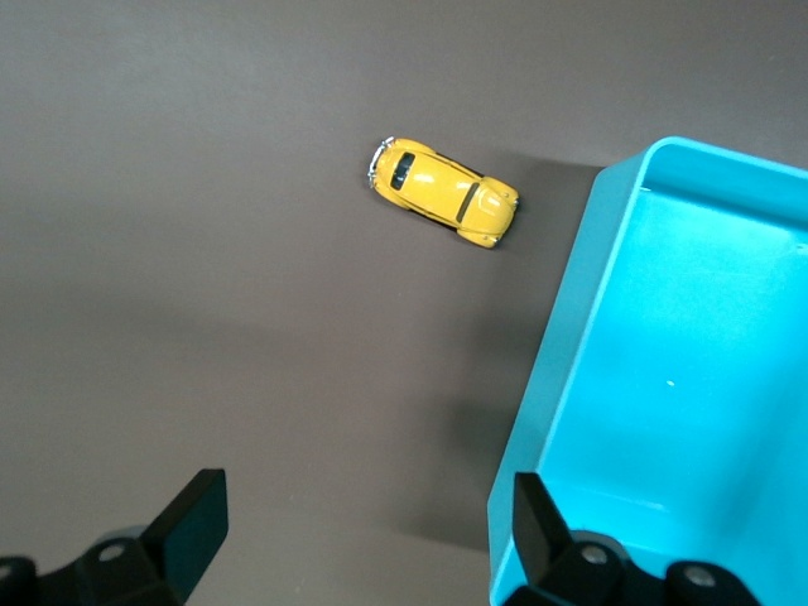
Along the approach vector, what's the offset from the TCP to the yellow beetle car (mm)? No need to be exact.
Approx. 187mm
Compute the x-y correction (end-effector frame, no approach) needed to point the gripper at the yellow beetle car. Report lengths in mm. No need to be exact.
Right: 21mm, up: 125mm
